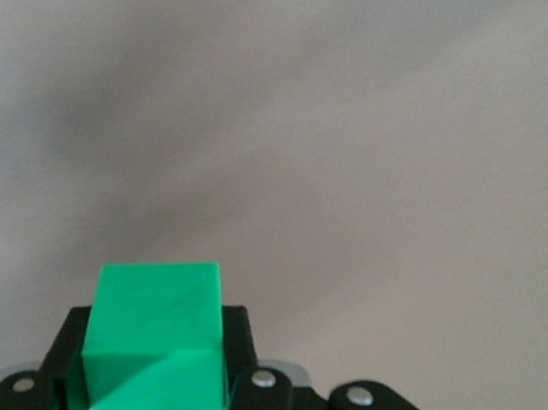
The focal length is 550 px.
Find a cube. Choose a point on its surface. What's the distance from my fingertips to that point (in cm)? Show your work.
Where the fingertips would meet: pixel (157, 334), depth ≈ 16.4 cm
Cube: pixel (158, 351), depth ≈ 13.1 cm
Forward = object depth − fingertip depth = 13.1 − 16.4 = -3.3 cm
Right of the fingertips ≈ 0.2 cm
Down from the fingertips ≈ -0.8 cm
Total distance = √(forward² + right² + down²) = √((-3.3)² + 0.2² + (-0.8)²) = 3.4 cm
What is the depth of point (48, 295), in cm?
32.2
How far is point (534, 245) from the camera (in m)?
0.302
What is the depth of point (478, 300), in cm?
32.1
